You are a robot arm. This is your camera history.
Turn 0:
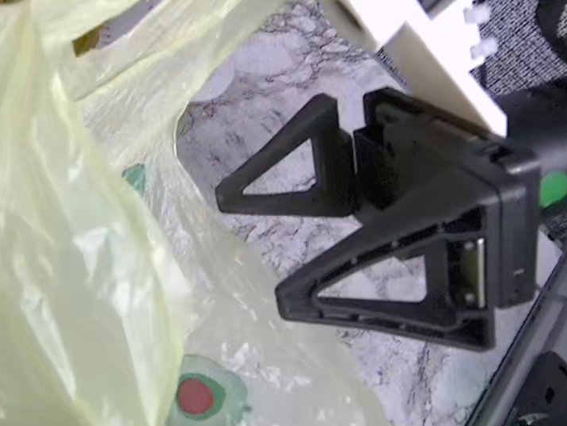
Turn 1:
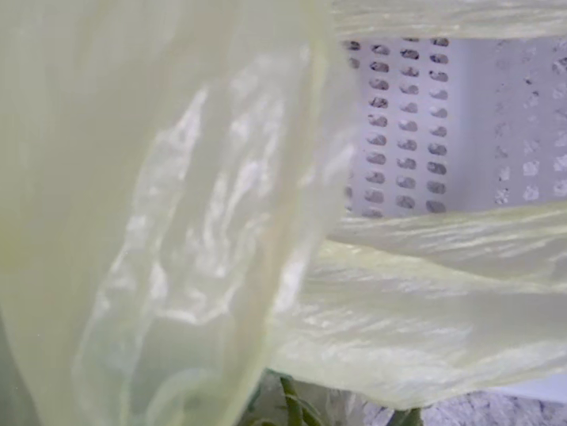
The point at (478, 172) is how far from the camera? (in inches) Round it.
12 inches
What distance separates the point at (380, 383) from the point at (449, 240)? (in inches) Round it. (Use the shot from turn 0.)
11 inches
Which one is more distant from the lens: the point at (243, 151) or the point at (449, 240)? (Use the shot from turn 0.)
the point at (243, 151)
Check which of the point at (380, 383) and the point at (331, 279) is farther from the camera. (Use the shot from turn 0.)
the point at (380, 383)
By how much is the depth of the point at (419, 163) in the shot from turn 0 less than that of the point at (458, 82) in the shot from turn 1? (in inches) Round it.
3 inches
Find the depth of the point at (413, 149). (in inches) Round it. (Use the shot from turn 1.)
12 inches
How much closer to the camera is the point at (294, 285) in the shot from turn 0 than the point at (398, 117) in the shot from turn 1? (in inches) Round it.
3 inches
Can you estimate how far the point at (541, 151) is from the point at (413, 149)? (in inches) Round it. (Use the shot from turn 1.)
2 inches
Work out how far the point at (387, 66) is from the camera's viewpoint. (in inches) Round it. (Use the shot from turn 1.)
12 inches
